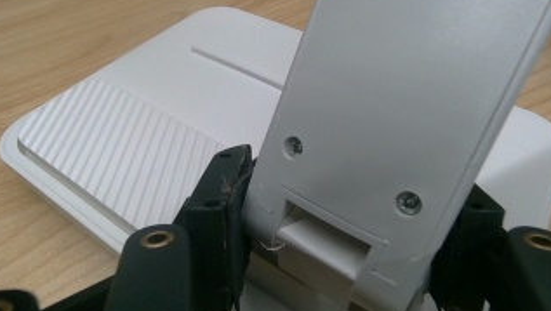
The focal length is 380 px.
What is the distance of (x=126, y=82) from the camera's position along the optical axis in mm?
159

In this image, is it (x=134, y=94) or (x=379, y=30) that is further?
(x=134, y=94)

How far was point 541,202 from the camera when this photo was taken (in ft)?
0.36

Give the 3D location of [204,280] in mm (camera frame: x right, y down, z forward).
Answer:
(-14, 25, 75)

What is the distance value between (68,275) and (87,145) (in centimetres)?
4.5

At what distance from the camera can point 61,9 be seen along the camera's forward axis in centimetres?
22.8

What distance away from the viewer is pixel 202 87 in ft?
0.51

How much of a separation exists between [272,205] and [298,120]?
0.02 metres

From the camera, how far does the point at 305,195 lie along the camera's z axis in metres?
0.07

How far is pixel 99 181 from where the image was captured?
0.13 metres

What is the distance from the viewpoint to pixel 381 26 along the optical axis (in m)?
0.06

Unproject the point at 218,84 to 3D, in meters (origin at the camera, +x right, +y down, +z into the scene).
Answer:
(-0.023, -0.029, 0.155)

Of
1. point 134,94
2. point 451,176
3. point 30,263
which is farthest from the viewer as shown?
point 134,94

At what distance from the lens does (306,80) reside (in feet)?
0.23

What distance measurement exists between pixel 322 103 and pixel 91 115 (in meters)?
0.11

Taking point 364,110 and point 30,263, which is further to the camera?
point 30,263

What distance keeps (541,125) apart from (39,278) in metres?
0.18

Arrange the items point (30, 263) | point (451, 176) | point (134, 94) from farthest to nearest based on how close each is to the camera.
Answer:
point (134, 94)
point (30, 263)
point (451, 176)

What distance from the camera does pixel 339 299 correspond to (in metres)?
0.08

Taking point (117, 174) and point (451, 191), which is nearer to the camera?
point (451, 191)

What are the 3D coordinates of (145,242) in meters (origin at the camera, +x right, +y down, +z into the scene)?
(-0.023, 0.015, 0.067)

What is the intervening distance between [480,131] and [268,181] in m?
0.04

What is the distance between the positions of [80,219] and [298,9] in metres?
0.15
